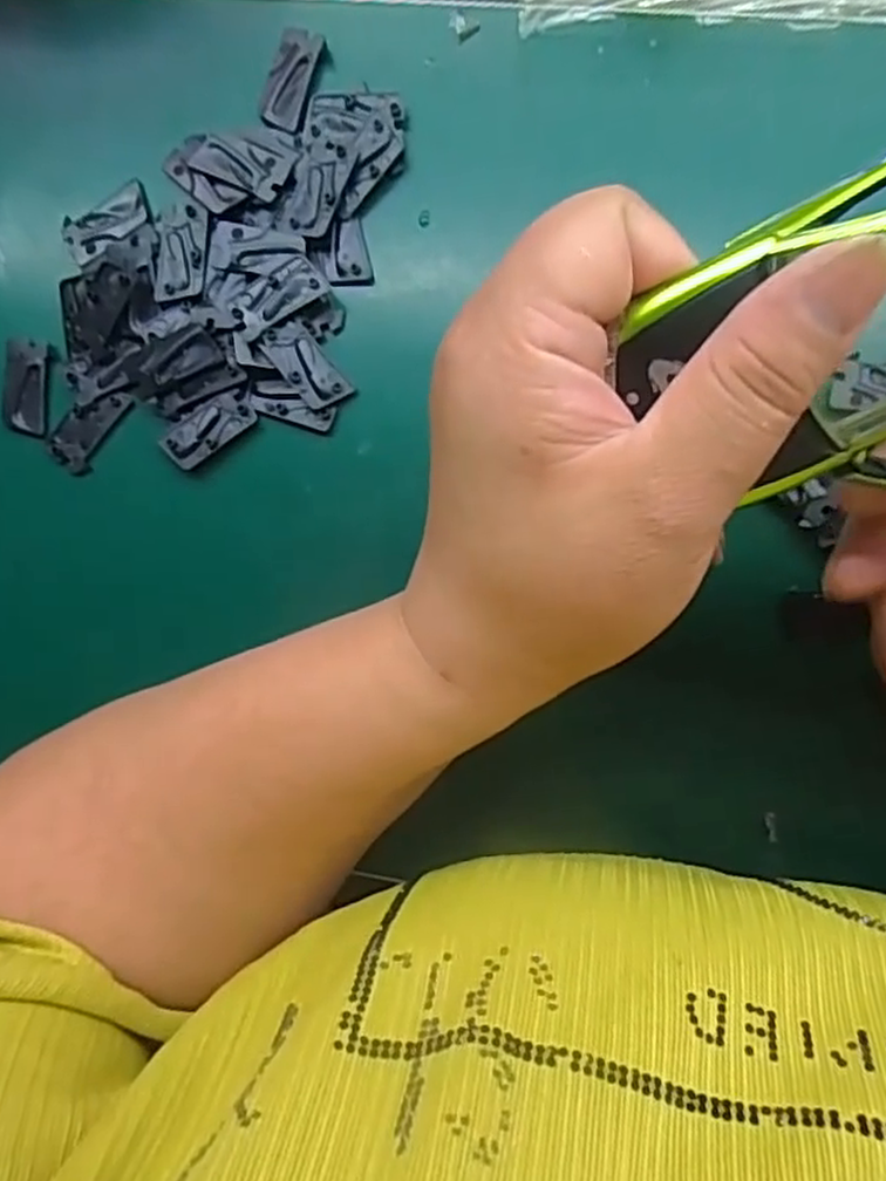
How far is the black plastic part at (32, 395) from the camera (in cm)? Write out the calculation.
Opposite edges: (32, 340), (21, 434)
Physical size: about 3.5 cm
Size in the image = sqrt((32 - 21)^2 + (434 - 340)^2) = 95 px
Focal length: about 850 px
Distance from the camera = focal length * physical size / size in the image = 850 * 3.5 / 95 = 31.3 cm
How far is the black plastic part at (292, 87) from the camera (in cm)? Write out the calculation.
Opposite edges: (306, 29), (275, 129)
Physical size: about 3.6 cm
Size in the image = sqrt((306 - 275)^2 + (129 - 29)^2) = 105 px
Distance from the camera = focal length * physical size / size in the image = 850 * 3.6 / 105 = 29.1 cm
